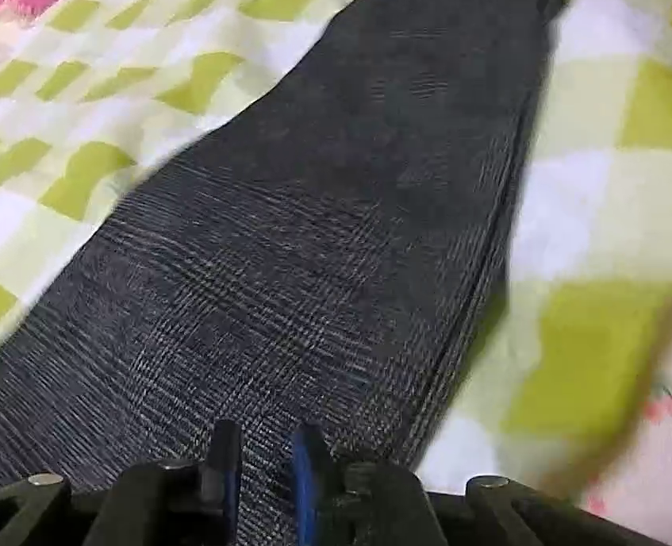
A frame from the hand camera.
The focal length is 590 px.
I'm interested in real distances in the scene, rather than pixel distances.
For the log: distance between the point at (404, 79) and the point at (658, 140)?
about 12.5 centimeters

From this vantage point, how far off is the point at (310, 511)?
about 9.9 centimeters

Which of these two is further from the camera: the point at (612, 124), the point at (404, 79)?
the point at (404, 79)

How far does the point at (658, 140) lie from the point of view of this shot?
about 18.8 centimeters

Report the point-to-point distance between the point at (650, 240) and the point at (421, 33).
about 17.5 centimeters

Depth of the point at (650, 240) from the viewer?
about 16.8 centimeters

the depth at the point at (421, 33)?
about 29.0 centimeters

What's the distance from my viewpoint to the point at (174, 67)?
about 41.6 centimeters

